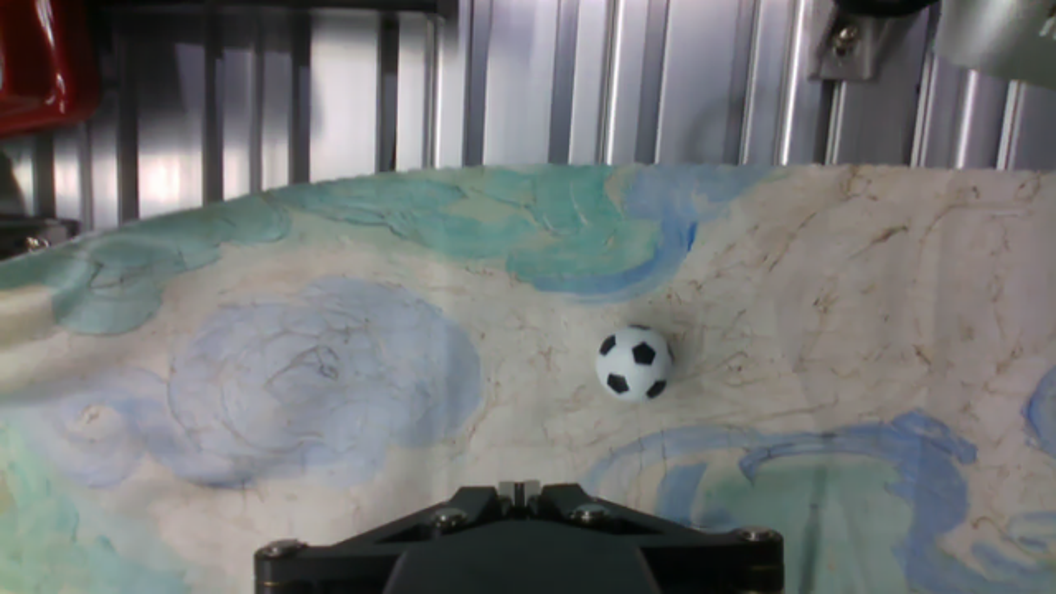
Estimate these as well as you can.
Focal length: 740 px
Operator: Determine if the pale painted cloth located at (299, 353) sits right or left of the soccer ball in the picture.
Robot: left
Operator: Check this for me: is the soccer ball narrower than 1.8 cm?
Robot: No.
